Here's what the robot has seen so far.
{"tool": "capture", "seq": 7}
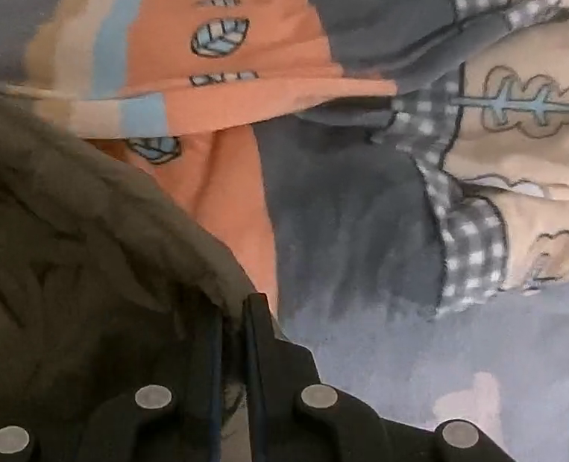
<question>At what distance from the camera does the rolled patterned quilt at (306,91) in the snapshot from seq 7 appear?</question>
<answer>approximately 343 mm</answer>
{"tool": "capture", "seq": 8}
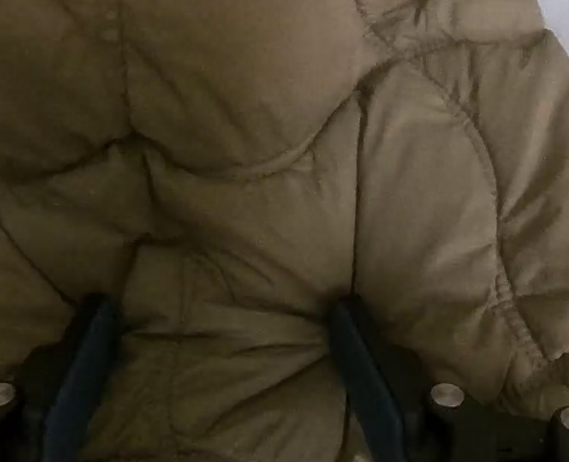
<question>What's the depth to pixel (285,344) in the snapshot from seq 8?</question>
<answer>approximately 111 mm</answer>
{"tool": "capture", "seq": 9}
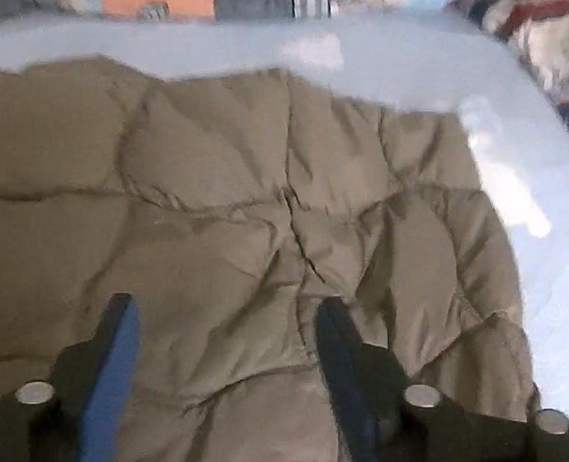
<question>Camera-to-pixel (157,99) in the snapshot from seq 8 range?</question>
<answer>approximately 107 mm</answer>
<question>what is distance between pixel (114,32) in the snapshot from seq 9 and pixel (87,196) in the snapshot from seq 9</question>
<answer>approximately 494 mm</answer>
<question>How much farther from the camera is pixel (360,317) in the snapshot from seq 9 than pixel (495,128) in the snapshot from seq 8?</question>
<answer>101 mm</answer>
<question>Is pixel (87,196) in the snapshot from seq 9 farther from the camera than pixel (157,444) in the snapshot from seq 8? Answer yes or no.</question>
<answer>yes</answer>
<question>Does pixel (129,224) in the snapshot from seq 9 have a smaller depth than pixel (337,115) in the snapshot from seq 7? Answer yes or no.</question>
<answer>yes</answer>
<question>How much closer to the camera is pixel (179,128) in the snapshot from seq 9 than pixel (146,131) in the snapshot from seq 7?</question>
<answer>77 mm</answer>
